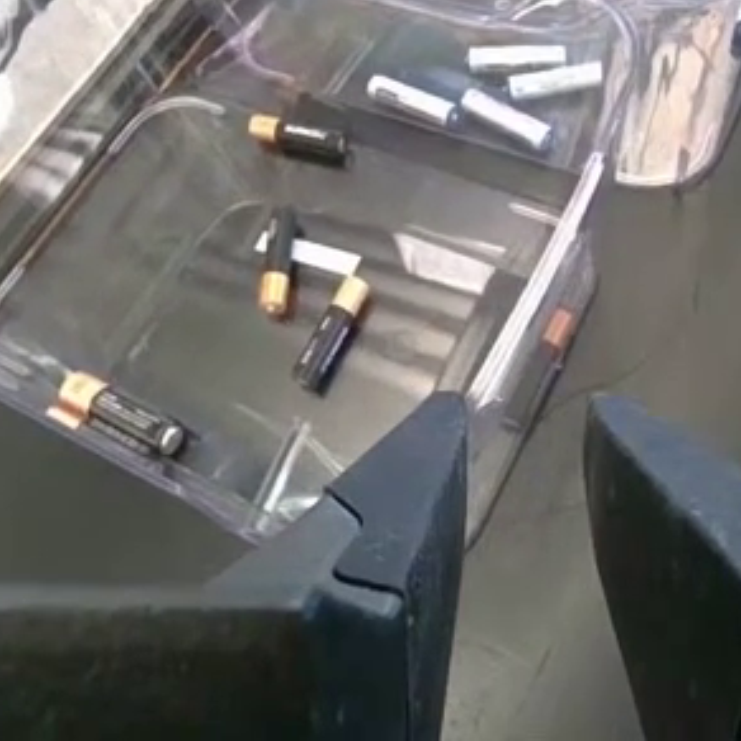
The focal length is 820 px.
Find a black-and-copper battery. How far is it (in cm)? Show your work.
Position in the image: (328, 343)
Edge pixels: (303, 387), (361, 279)
Span in pixels = √((361 − 303)² + (387 − 279)²) = 123 px
Real span ≈ 4.5 cm
Depth = focal length × real span / span in pixels = 820 × 4.5 / 123 = 30.0 cm
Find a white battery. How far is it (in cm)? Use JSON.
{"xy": [513, 123], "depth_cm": 33.1}
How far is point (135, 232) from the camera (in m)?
0.351
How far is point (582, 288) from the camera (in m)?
0.301
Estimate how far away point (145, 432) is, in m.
0.290
